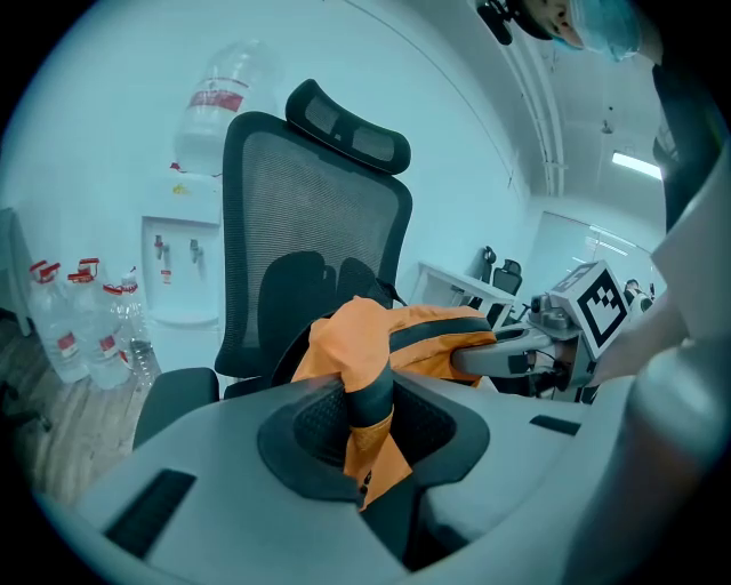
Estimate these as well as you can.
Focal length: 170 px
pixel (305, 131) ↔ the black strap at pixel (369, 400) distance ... 47.1 cm
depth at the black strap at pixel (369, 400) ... 8.2 cm
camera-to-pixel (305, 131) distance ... 28.9 cm
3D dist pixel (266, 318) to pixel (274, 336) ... 4.6 cm
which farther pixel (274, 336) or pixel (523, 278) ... pixel (523, 278)
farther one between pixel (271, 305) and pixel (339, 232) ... pixel (339, 232)
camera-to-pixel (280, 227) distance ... 31.5 cm
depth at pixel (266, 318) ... 31.8 cm
